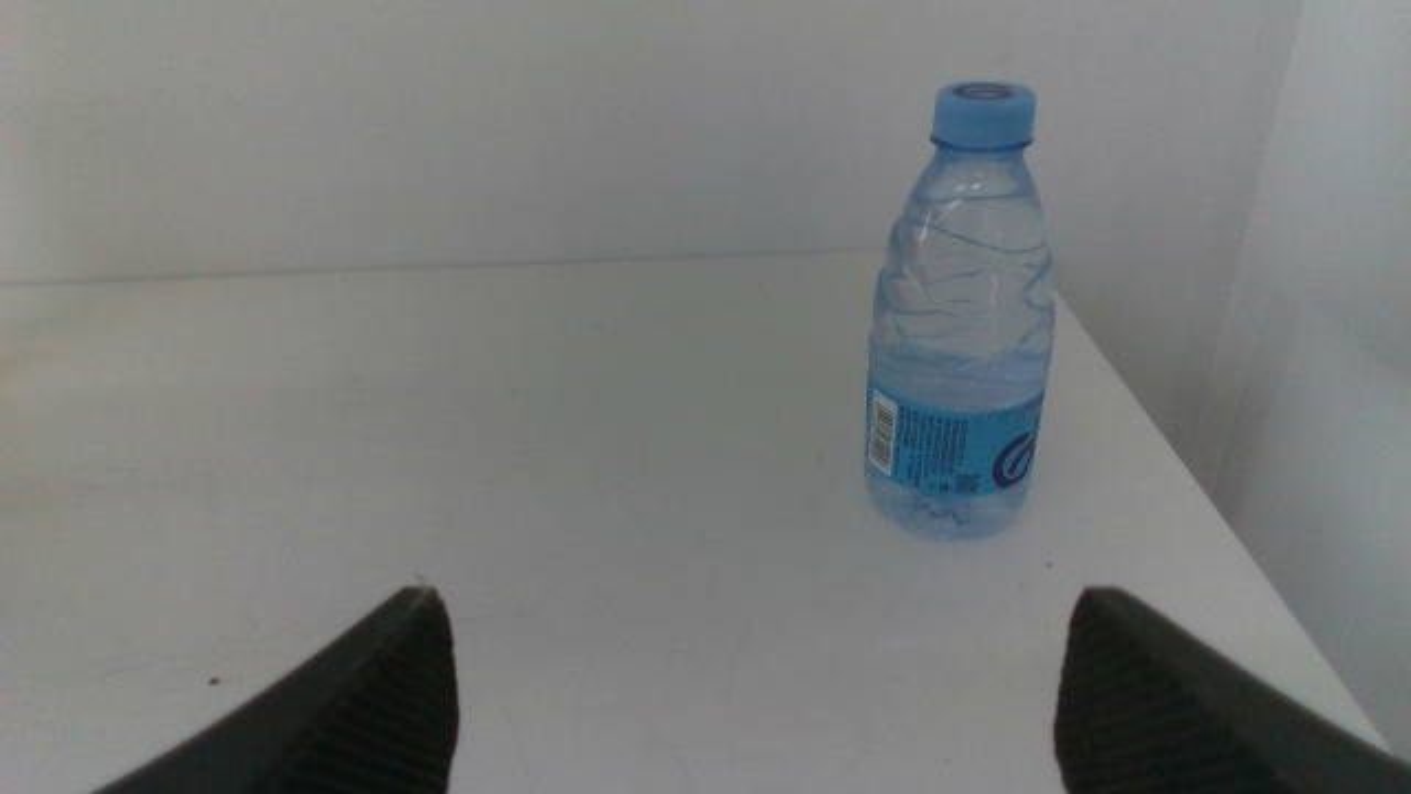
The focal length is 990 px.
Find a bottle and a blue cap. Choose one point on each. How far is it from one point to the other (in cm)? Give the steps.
Bottle: at (962, 301), depth ≈ 34.1 cm
Blue cap: at (982, 109), depth ≈ 30.8 cm
Difference across the image ≈ 5.6 cm
Depth difference = 34.1 − 30.8 = 3.3 cm
Distance = √(difference across the image² + depth difference²) = √(5.6² + 3.3²) = 6.5 cm
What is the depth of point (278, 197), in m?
0.60
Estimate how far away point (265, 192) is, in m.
0.60
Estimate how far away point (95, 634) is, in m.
0.36
